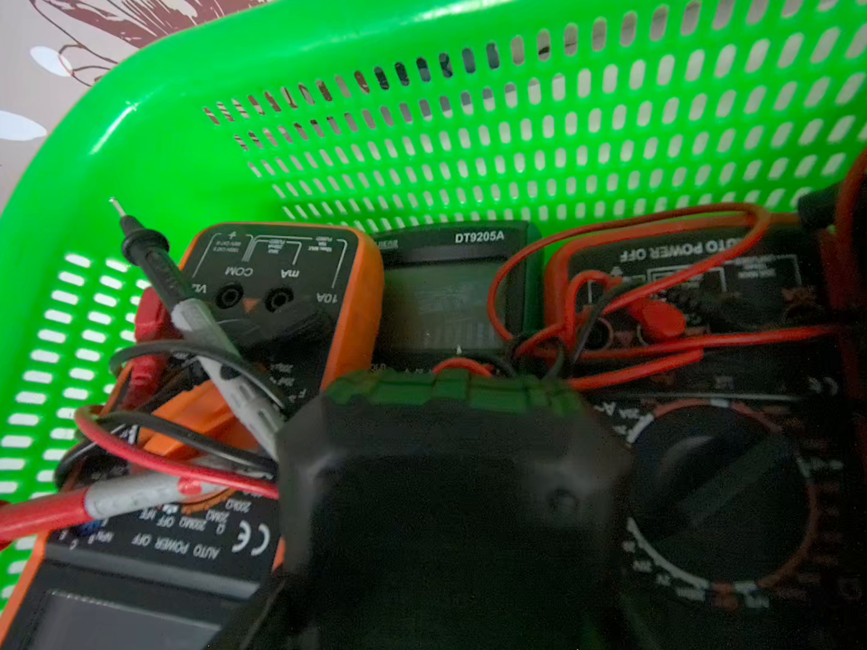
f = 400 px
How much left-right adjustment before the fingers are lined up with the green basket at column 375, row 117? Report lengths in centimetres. 2.5 cm left
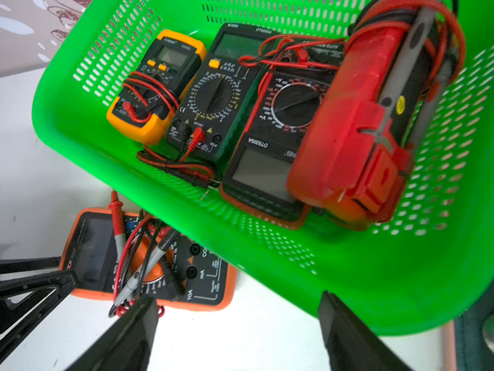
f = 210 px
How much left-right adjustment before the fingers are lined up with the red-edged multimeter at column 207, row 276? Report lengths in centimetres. 2.7 cm left
